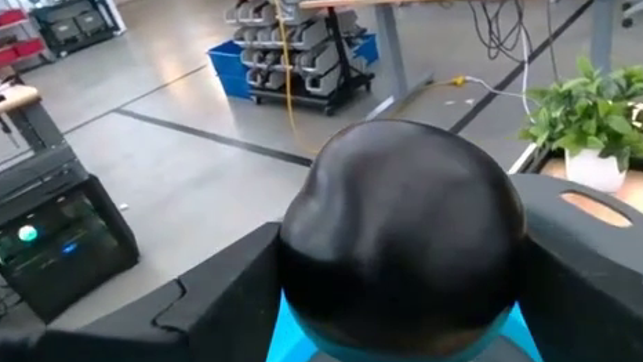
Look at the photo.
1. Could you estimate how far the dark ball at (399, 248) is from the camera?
Around 0.084 metres
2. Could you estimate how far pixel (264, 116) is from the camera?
Around 3.288 metres
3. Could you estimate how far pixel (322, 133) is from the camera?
Around 2.824 metres
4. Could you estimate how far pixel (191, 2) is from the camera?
Around 5.961 metres
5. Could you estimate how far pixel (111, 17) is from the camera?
Around 5.550 metres
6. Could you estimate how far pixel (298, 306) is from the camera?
Around 0.096 metres
